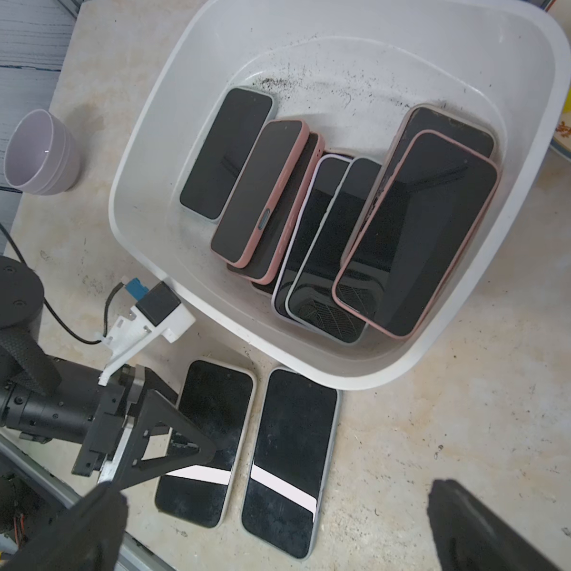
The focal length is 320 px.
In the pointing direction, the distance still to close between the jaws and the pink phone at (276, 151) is 297 millimetres.
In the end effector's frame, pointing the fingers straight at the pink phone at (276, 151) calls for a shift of 5 millimetres to the left and 68 millimetres up.
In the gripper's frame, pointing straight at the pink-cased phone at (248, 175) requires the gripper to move up.
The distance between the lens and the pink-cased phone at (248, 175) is 348 millimetres.
